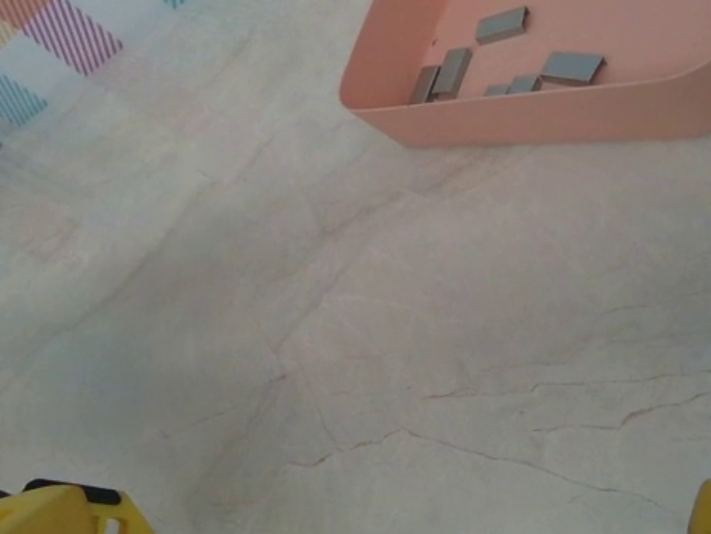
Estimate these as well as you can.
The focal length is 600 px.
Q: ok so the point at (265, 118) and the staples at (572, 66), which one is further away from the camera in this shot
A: the point at (265, 118)
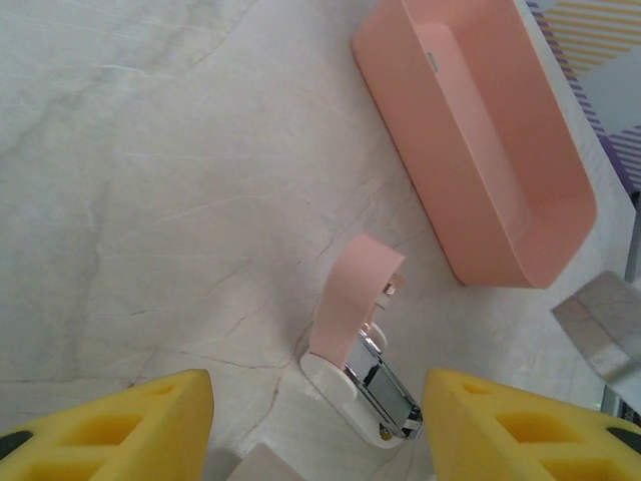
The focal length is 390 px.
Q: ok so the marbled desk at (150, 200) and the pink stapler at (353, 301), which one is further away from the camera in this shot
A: the marbled desk
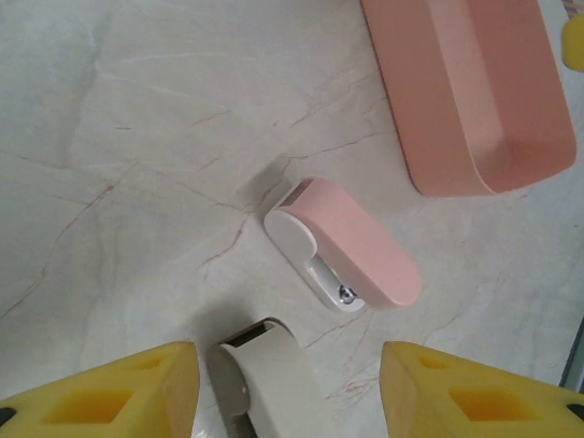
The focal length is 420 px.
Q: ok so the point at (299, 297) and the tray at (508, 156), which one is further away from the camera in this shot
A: the tray at (508, 156)
